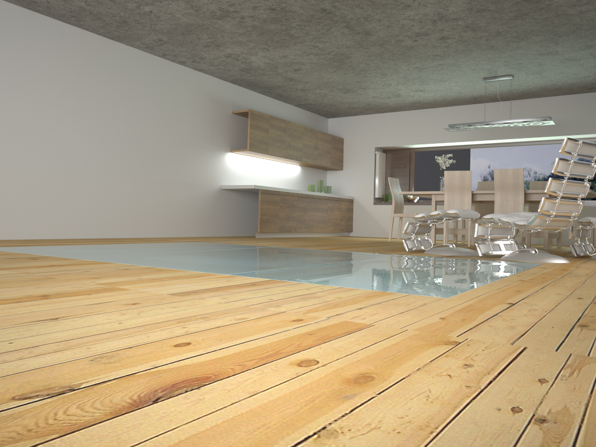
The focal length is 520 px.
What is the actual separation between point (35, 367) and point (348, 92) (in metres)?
8.13

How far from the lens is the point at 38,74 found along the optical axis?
220 inches

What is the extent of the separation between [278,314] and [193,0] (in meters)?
4.45

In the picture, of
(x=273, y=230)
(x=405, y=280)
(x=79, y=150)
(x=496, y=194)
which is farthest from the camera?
(x=273, y=230)

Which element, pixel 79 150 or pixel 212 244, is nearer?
pixel 212 244

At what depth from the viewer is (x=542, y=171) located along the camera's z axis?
352 inches

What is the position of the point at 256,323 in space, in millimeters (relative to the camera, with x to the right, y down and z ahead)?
(-112, 310, 1385)

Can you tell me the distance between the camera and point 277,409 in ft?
2.49

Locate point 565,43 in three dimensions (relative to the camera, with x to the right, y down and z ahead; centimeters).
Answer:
(315, -193, 607)

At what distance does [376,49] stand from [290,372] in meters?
6.05

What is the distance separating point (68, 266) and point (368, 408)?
2.37m

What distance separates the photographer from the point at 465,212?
4881 millimetres

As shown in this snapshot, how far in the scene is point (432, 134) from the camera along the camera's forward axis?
9.61 m

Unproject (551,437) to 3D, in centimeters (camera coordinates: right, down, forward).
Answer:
(34, 30, 69)

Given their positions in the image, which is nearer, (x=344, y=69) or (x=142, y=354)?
(x=142, y=354)

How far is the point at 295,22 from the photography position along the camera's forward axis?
5.65m

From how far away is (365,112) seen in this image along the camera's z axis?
10110mm

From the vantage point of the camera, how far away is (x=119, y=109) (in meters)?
6.47

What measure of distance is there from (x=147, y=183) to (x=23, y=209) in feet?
5.55

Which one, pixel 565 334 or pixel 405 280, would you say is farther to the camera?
pixel 405 280

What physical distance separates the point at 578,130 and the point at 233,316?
27.6 ft

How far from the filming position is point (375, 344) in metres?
1.18

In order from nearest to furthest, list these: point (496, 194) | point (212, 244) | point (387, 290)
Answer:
point (387, 290)
point (212, 244)
point (496, 194)
